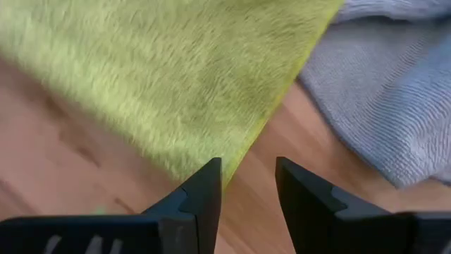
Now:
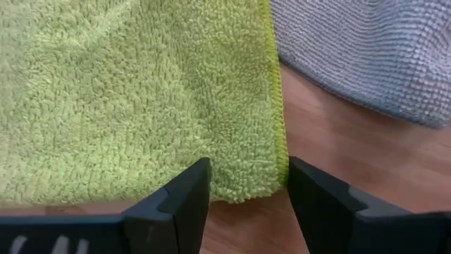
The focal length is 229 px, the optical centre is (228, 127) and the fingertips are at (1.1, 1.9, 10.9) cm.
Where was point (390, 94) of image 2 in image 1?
[380, 156]
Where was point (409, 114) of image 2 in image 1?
[387, 173]
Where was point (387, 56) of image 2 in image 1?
[387, 129]
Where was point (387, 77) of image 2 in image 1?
[382, 143]
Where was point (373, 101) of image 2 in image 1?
[367, 156]
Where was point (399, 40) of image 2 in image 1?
[399, 123]
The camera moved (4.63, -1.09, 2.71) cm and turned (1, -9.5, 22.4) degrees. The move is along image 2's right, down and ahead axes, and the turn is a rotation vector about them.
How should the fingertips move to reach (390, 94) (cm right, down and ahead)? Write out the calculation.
In image 1: (380, 156)
Lens distortion: small
Without the rotation = (380, 156) rotated by (-1, 9.5, -22.4) degrees = (442, 88)
Parallax in x = 442 - 390 = 52 px
Pixels from centre = 442 - 228 = 214 px
Depth = (focal length · move right - pixels from centre · move ahead) / parallax = (229 · 4.63 - 214 · 2.71) / 52 = (1060.27 - 579.94) / 52 = 480.33 / 52 = 9.2 cm
Right of the camera = (x - centre x) · depth / focal length = (390 - 228) · 9.2 / 229 = 6.5 cm
Down from the camera = (y - centre y) · depth / focal length = (94 - 127) · 9.2 / 229 = -1.3 cm
From the fingertips = (right, down, depth) - fingertips = (6.5, -1.3, 9.2) - (1.1, 1.9, 10.9) = (5.4, -3.2, -1.7) cm
Between the fingers? no
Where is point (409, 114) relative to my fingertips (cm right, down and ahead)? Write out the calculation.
In image 1: (387, 173)
Lens distortion: small
Without the rotation = (387, 173) rotated by (-1, 9.5, -22.4) degrees = (458, 102)
Parallax in x = 458 - 409 = 49 px
Pixels from centre = 458 - 228 = 230 px
Depth = (focal length · move right - pixels from centre · move ahead) / parallax = (229 · 4.63 - 230 · 2.71) / 49 = (1060.27 - 623.3) / 49 = 436.97 / 49 = 8.9 cm
Right of the camera = (x - centre x) · depth / focal length = (409 - 228) · 8.9 / 229 = 7.0 cm
Down from the camera = (y - centre y) · depth / focal length = (114 - 127) · 8.9 / 229 = -0.5 cm
From the fingertips = (right, down, depth) - fingertips = (7.0, -0.5, 8.9) - (1.1, 1.9, 10.9) = (5.9, -2.4, -2.0) cm
Between the fingers? no
